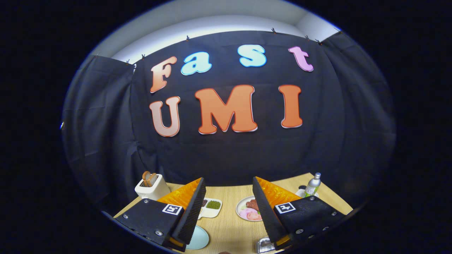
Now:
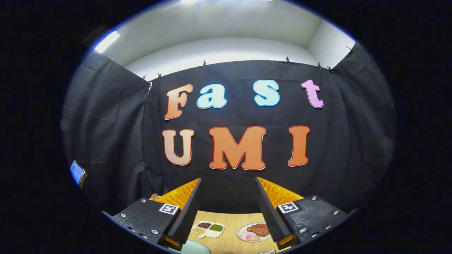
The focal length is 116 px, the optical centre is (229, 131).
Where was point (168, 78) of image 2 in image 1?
[151, 56]
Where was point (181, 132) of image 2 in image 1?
[167, 101]
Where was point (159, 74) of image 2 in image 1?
[143, 55]
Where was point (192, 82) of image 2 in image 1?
[176, 54]
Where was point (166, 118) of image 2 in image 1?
[151, 91]
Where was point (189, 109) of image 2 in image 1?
[174, 78]
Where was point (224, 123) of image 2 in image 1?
[210, 85]
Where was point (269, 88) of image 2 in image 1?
[255, 51]
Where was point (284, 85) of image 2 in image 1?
[271, 50]
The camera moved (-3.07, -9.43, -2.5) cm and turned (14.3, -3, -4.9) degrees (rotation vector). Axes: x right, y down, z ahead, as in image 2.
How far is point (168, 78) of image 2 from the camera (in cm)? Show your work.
Same point in image 1: (151, 56)
Lens distortion: too large to triangulate
Estimated depth ≈ 95.9 cm
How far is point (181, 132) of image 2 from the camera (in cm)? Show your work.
Same point in image 1: (167, 101)
Lens distortion: too large to triangulate
Estimated depth ≈ 81.2 cm
